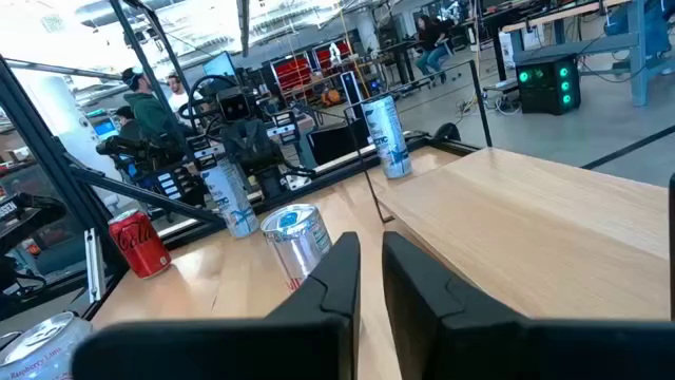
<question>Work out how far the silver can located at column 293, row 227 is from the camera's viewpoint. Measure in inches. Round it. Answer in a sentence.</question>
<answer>The distance from the camera to the silver can located at column 293, row 227 is 11 inches.</answer>
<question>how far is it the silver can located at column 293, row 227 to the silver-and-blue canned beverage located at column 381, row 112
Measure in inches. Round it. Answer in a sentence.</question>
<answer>The 3D distance between the silver can located at column 293, row 227 and the silver-and-blue canned beverage located at column 381, row 112 comes to 16 inches.</answer>
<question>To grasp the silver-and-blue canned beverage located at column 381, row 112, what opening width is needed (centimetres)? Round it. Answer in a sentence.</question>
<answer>From the image, the width of the silver-and-blue canned beverage located at column 381, row 112 is estimated at 5 centimetres.</answer>
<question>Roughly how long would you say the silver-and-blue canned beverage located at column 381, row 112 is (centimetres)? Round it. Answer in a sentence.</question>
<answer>The overall length of the silver-and-blue canned beverage located at column 381, row 112 works out to 15 centimetres.</answer>
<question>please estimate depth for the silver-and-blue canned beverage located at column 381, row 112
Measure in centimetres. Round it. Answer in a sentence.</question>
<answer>Measured from the camera, the silver-and-blue canned beverage located at column 381, row 112 is 62 centimetres away.</answer>
